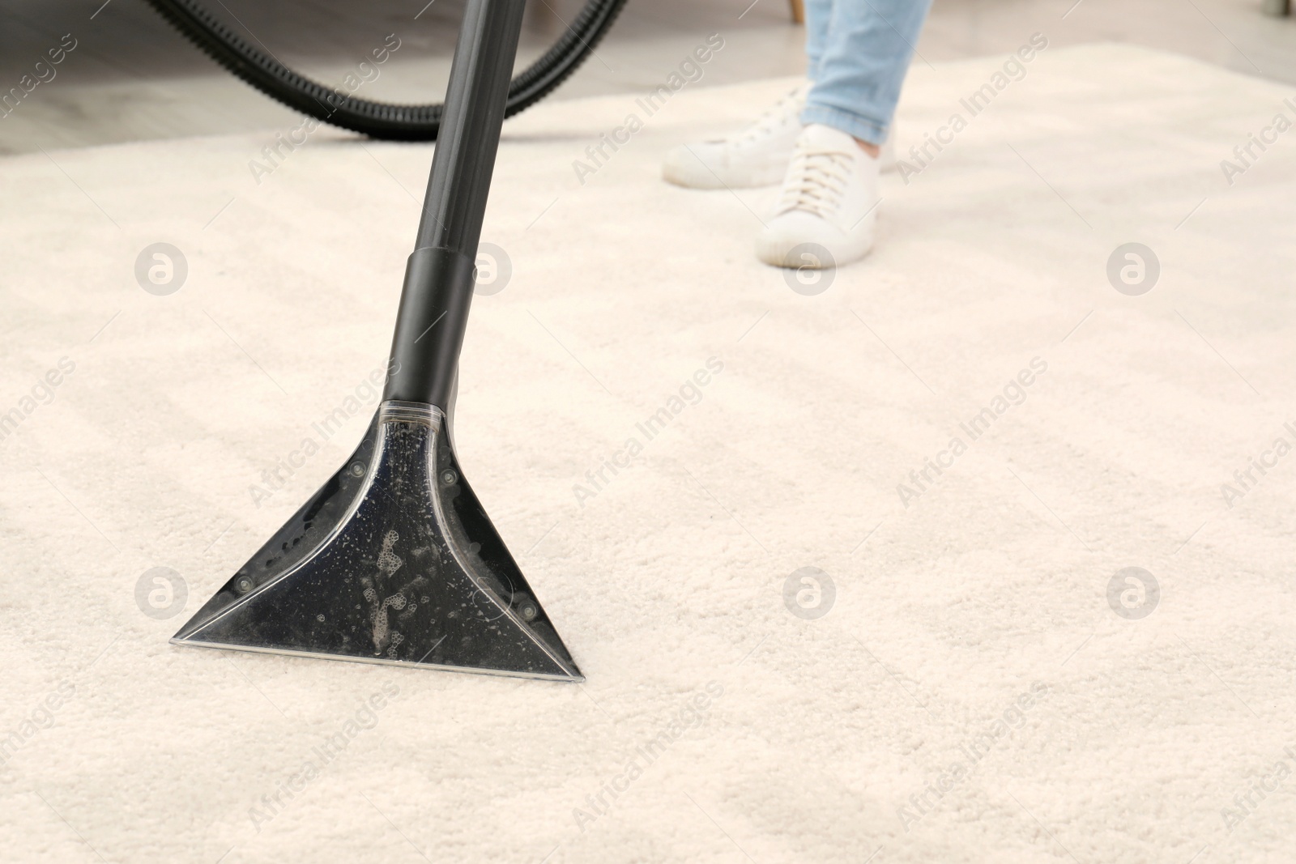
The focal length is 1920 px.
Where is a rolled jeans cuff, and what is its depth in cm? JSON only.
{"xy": [846, 122], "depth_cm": 179.3}
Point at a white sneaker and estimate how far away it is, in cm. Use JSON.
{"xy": [752, 151], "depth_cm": 193.0}
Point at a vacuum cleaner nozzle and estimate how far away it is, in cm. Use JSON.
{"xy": [389, 569], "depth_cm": 116.5}
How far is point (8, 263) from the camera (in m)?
1.609
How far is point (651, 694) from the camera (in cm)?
116.0
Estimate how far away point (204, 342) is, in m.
1.493
